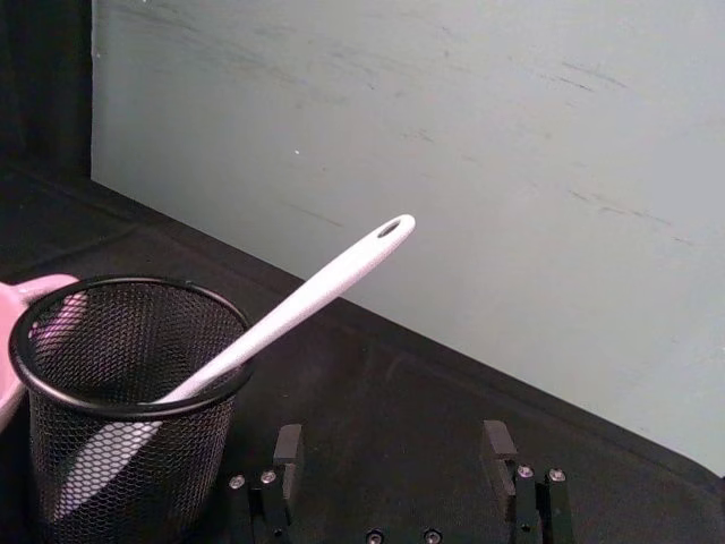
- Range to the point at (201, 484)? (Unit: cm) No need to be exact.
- 20 cm
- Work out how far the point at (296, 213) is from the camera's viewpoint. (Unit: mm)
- 780 mm
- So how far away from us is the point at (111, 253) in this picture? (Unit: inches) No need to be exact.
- 16 in
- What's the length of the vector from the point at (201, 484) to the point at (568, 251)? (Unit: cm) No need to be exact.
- 62 cm
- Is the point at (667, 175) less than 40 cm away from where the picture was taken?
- no
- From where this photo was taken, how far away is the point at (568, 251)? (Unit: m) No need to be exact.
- 0.67 m
